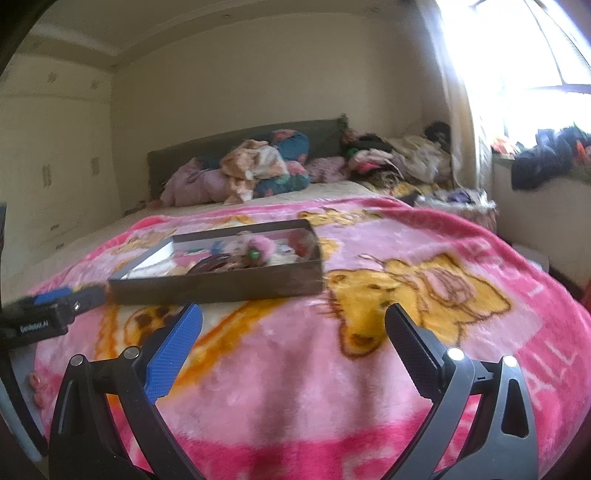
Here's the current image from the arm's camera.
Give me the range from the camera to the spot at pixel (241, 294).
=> 0.245 metres
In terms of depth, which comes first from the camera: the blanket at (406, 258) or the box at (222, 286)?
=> The box
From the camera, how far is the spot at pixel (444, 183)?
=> 1.402 metres
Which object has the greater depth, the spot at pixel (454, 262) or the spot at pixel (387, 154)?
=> The spot at pixel (387, 154)
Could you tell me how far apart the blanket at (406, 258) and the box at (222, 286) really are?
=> 0.253 metres
